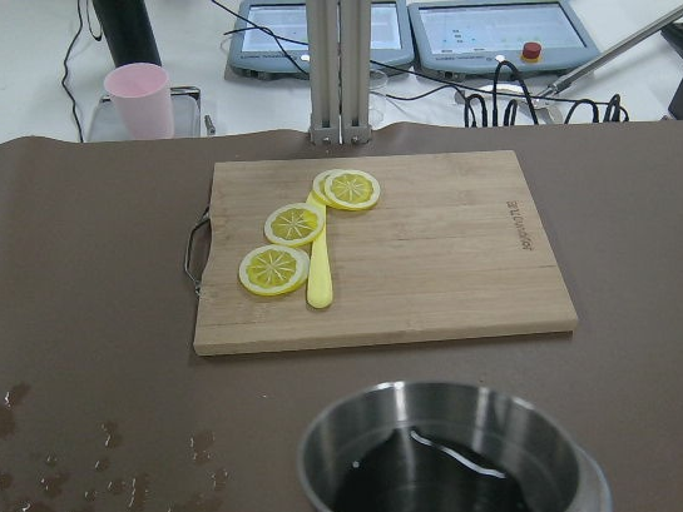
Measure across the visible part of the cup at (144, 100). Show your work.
Actual size ≈ 6.5 cm
Edges: (115, 105), (170, 97)
Size in pixels = √((170 - 115)² + (105 - 97)²) = 56 px
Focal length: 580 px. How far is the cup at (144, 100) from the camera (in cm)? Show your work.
Distance from the camera = focal length × actual size / size in pixels = 580 × 6.5 / 56 = 67.3 cm
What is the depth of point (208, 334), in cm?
48.7
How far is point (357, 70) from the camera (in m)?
0.604
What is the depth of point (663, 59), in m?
1.006
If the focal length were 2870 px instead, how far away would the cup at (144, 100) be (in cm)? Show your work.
Distance from the camera = focal length × actual size / size in pixels = 2870 × 6.5 / 56 = 333.1 cm
